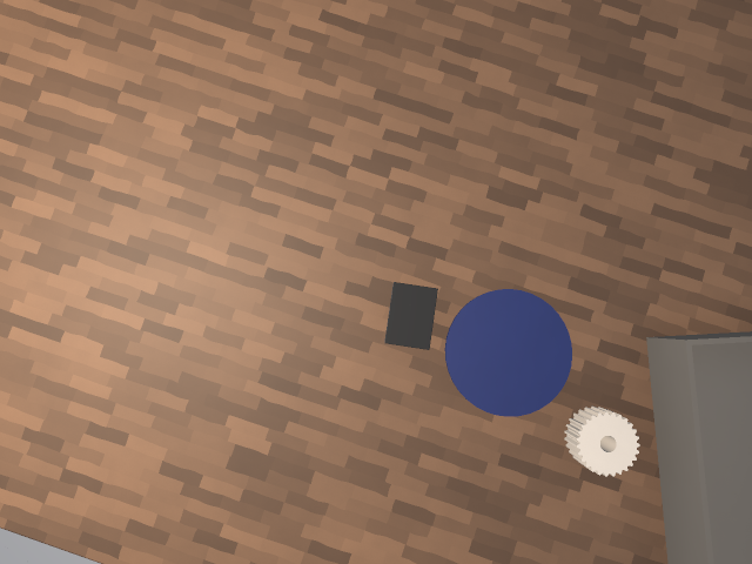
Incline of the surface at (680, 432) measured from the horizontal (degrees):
90
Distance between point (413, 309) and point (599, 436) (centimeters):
16.5
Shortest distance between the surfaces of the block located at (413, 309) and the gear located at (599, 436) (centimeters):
12.4
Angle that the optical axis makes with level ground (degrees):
86
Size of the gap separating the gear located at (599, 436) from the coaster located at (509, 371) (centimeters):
2.0
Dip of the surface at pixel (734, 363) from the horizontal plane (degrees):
0
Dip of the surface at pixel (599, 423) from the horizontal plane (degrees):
0
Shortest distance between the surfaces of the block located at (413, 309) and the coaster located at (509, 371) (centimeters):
1.4
